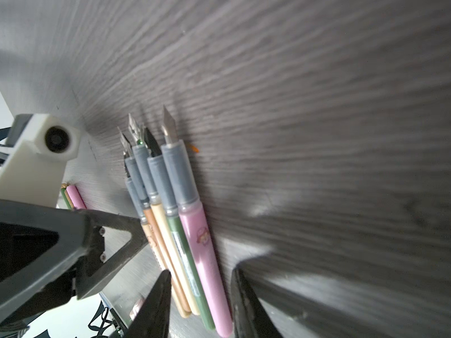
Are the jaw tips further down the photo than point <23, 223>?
Yes.

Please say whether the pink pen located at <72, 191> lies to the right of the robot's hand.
No

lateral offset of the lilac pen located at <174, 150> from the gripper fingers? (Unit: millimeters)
It's 11 mm left.

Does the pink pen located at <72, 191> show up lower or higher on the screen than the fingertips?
The pink pen located at <72, 191> is higher in the picture.

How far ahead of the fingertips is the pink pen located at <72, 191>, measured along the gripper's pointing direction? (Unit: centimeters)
About 19.1 cm.

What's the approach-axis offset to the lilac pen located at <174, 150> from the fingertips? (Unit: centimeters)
That'd be 1.2 cm.

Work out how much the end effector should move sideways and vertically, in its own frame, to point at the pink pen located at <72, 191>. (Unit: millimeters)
The gripper should go 200 mm left and 73 mm down.

